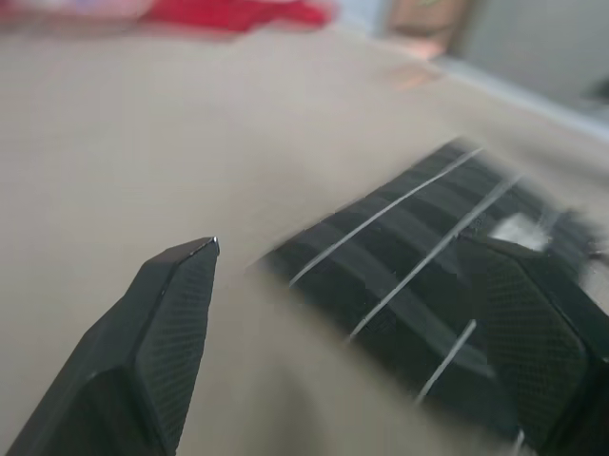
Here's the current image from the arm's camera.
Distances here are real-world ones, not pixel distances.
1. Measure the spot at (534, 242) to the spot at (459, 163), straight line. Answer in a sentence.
The 3D distance between the spot at (534, 242) and the spot at (459, 163) comes to 9.4 cm.
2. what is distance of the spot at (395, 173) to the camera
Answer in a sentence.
Measured from the camera, the spot at (395, 173) is 27.1 cm away.
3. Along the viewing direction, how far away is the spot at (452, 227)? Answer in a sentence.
The estimated depth of the spot at (452, 227) from the camera is 23.1 cm.
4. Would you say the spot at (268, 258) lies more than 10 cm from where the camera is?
yes
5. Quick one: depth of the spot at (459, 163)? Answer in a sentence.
Looking through the camera, the spot at (459, 163) is about 30.9 cm away.
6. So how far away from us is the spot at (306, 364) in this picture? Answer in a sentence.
Looking through the camera, the spot at (306, 364) is about 12.9 cm away.
